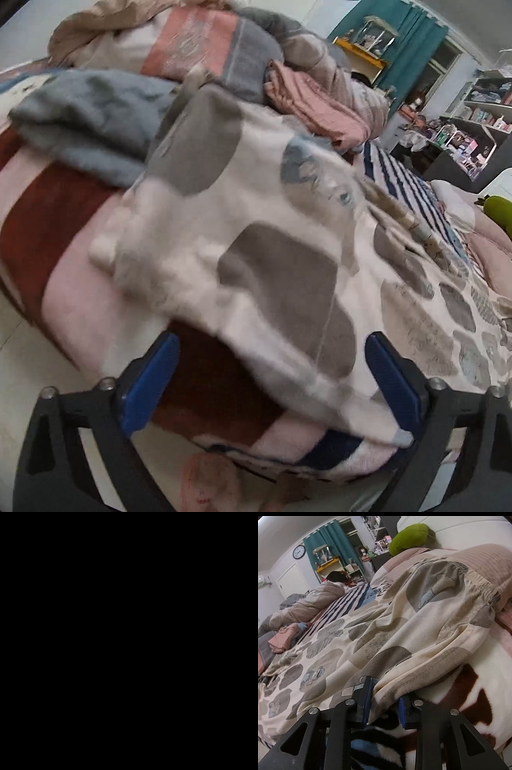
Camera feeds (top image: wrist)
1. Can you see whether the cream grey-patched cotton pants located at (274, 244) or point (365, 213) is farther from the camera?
point (365, 213)
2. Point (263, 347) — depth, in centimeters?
10.4 centimeters
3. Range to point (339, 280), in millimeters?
142 millimeters
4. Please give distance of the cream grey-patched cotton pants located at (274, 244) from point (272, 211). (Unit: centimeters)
1.9 centimeters
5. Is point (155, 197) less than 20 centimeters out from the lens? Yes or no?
yes
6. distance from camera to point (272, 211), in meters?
0.132 meters
